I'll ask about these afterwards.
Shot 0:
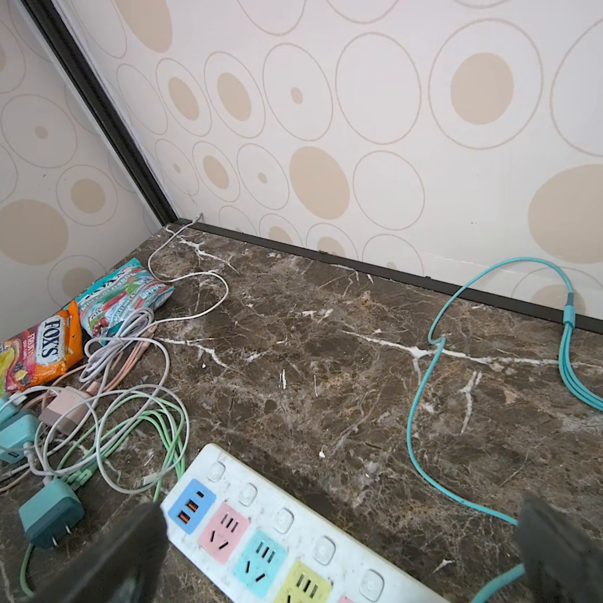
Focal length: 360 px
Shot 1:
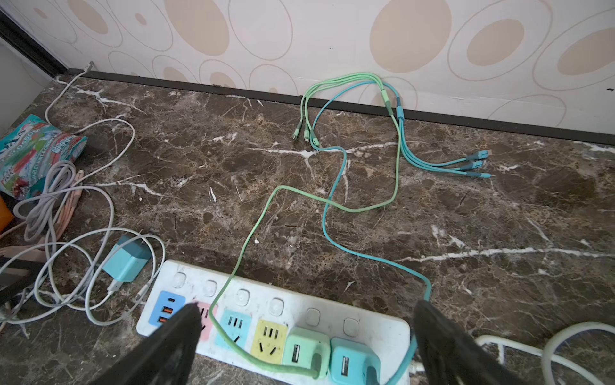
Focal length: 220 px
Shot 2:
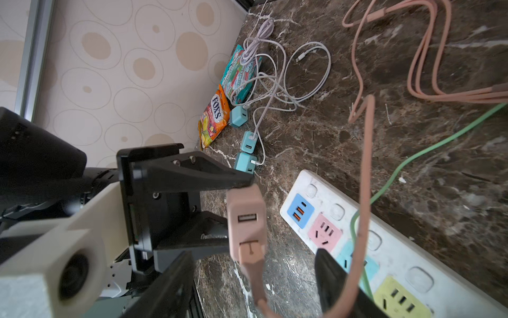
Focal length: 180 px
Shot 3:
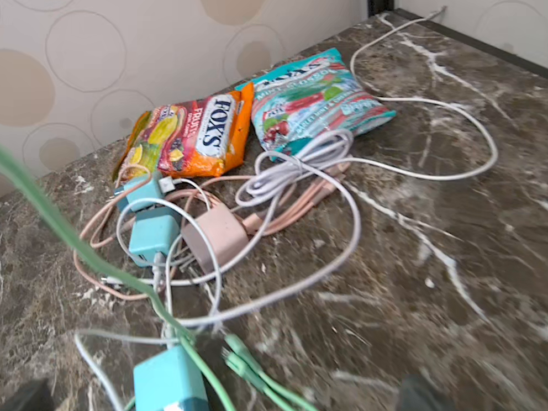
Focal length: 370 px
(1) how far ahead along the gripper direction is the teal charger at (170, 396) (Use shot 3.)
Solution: I'd say 89 mm.
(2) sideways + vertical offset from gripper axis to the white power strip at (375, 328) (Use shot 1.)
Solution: 74 mm to the right and 136 mm down to line up with the white power strip at (375, 328).
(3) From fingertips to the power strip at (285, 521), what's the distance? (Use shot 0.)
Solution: Something like 230 mm.
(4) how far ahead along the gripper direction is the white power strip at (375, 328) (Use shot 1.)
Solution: Close to 79 mm.
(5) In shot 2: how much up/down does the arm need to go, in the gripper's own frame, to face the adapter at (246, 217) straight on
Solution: I'd say 2 mm up.
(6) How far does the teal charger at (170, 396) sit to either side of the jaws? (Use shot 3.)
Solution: Best guess: 32 mm to the left.
